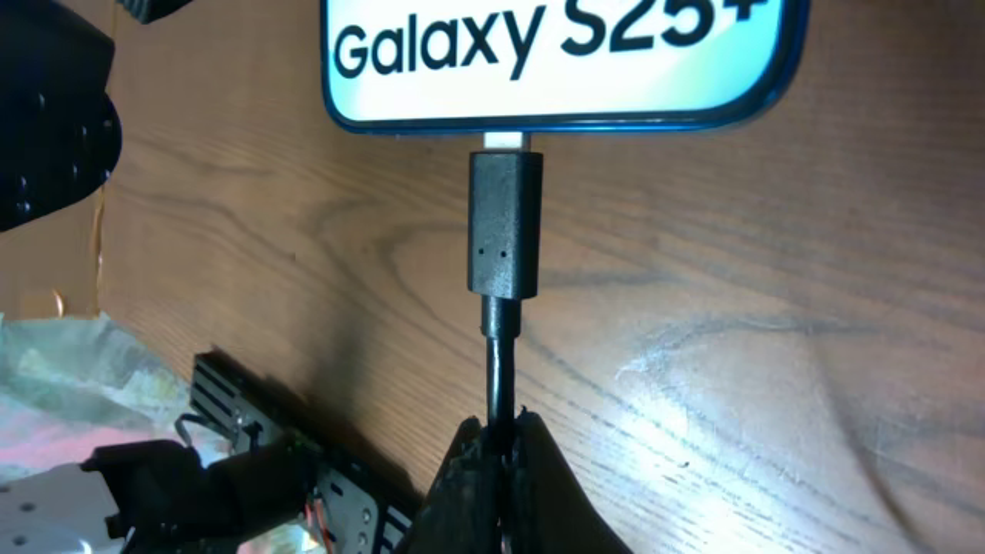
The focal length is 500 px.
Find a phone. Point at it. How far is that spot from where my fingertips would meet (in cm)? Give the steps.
Where the fingertips would meet: at (486, 458), depth ≈ 9.5 cm
Phone: at (442, 66), depth ≈ 7.8 cm
Forward = object depth − fingertip depth = 7.8 − 9.5 = -1.7 cm
Right of the fingertips ≈ -0.7 cm
Down from the fingertips ≈ -6.7 cm
Straight-line distance = √(forward² + right² + down²) = √((-1.7)² + (-0.7)² + (-6.7)²) = 6.9 cm
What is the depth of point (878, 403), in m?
0.20
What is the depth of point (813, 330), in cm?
21.5
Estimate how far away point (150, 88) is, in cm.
60.1
